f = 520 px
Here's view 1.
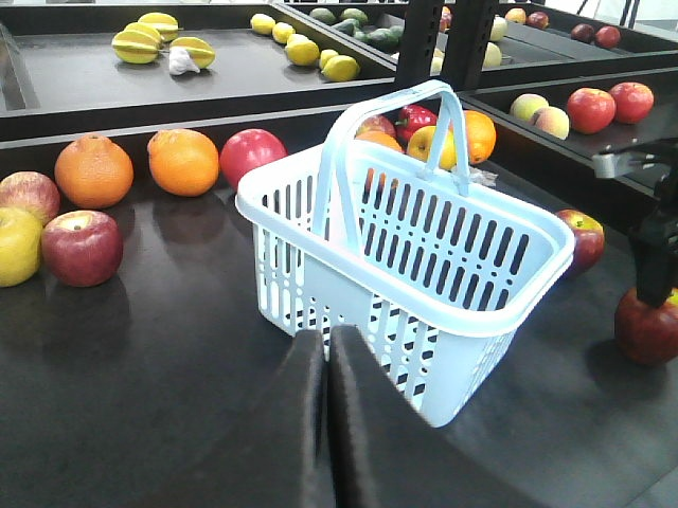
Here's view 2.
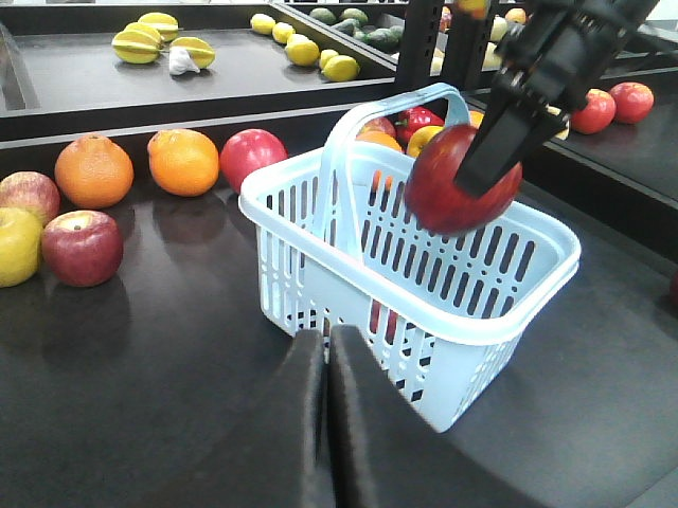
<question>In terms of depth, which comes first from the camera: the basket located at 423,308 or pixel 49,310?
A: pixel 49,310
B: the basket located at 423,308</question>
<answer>B</answer>
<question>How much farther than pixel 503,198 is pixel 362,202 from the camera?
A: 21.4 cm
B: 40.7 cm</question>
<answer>A</answer>
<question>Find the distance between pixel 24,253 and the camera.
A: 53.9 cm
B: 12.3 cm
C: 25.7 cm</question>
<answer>A</answer>
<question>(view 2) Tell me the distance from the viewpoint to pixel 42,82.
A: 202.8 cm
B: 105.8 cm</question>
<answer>B</answer>
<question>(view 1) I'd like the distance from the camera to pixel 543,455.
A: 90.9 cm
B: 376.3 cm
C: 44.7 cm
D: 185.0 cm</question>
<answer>C</answer>
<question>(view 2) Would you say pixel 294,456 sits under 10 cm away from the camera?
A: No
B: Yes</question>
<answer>B</answer>
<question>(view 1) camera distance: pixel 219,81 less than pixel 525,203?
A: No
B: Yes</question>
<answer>A</answer>
